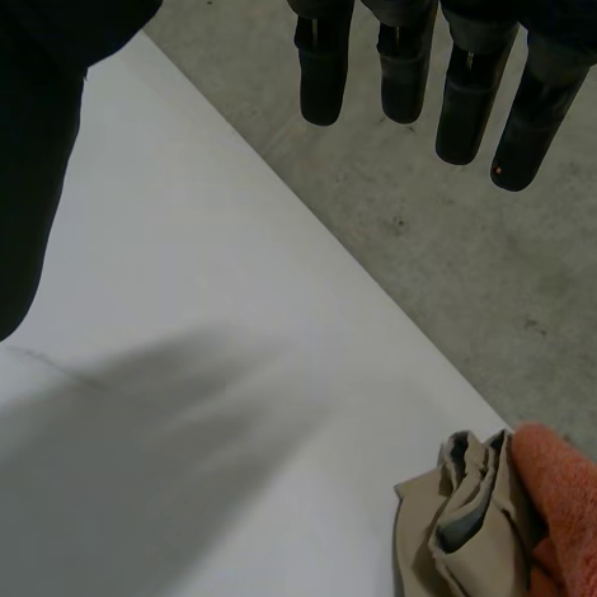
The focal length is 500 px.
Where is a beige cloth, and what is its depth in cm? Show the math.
Pixel: (466, 521)
Edge pixels: (396, 520), (537, 520)
Apparent span = 537 - 396 = 141 px
Actual span: about 7.7 cm
Depth = focal length * actual span / apparent span = 500 * 7.7 / 141 = 27.3 cm
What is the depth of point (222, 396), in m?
0.269
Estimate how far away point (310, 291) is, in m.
0.470
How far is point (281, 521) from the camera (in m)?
0.234
